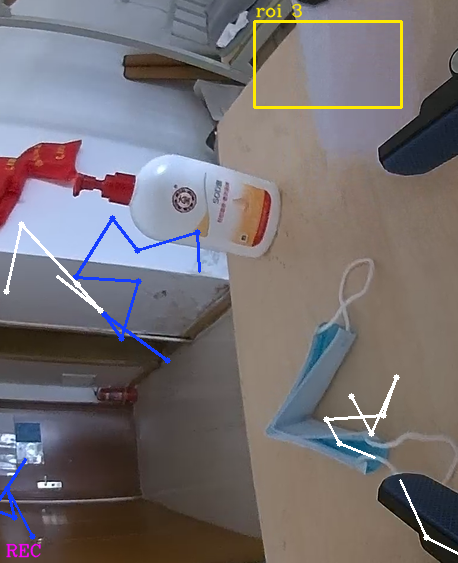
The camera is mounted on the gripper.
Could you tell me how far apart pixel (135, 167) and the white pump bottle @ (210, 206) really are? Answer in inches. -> Around 62.3 inches
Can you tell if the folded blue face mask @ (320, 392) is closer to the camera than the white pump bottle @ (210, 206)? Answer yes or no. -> Yes
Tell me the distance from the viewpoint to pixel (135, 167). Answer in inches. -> Around 68.8 inches
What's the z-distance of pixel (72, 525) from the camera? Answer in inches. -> Around 73.6 inches
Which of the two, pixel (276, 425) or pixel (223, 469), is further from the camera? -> Pixel (223, 469)
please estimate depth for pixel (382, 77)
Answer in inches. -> Around 10.1 inches
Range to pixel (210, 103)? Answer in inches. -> Around 77.8 inches
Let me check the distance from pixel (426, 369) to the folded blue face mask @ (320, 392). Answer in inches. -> Around 3.6 inches
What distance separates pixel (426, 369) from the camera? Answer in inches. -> Around 7.6 inches
